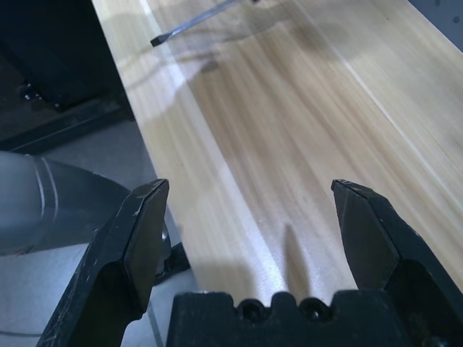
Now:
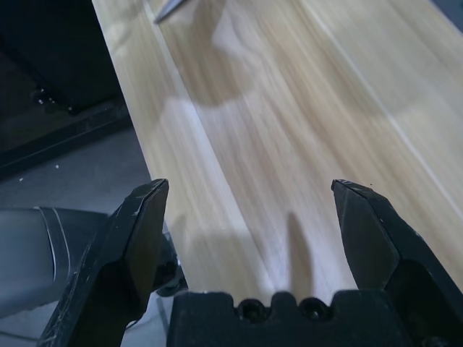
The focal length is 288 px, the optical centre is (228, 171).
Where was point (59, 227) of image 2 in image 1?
[49, 171]
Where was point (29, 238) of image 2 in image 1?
[20, 175]
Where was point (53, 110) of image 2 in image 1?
[40, 107]
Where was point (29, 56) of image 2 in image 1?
[17, 49]
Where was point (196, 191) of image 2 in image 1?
[177, 122]
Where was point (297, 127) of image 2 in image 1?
[267, 70]
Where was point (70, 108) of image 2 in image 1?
[57, 105]
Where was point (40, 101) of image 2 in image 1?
[27, 97]
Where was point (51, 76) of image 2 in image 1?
[39, 70]
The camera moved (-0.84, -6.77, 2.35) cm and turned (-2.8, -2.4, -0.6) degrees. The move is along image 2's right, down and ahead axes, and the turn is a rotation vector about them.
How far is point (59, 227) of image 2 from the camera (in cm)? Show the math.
Match in image 1: (49, 171)
Lens distortion: small
Without the rotation = (49, 171) rotated by (2.8, 2.4, 0.6) degrees = (65, 155)
Shift in y = 155 - 227 = -72 px
Pixels from centre = 155 - 171 = -16 px
Depth = (focal length * move down - pixels from centre * move ahead) / shift = (288 * (-6.77) - (-16) * 2.35) / (-72) = (-1949.76 - (-37.6)) / (-72) = -1912.16 / (-72) = 26.6 cm
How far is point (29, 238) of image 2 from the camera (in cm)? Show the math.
Match in image 1: (20, 175)
Lens distortion: small
Without the rotation = (20, 175) rotated by (2.8, 2.4, 0.6) degrees = (38, 159)
Shift in y = 159 - 238 = -79 px
Pixels from centre = 159 - 171 = -12 px
Depth = (focal length * move down - pixels from centre * move ahead) / shift = (288 * (-6.77) - (-12) * 2.35) / (-79) = (-1949.76 - (-28.2)) / (-79) = -1921.56 / (-79) = 24.3 cm
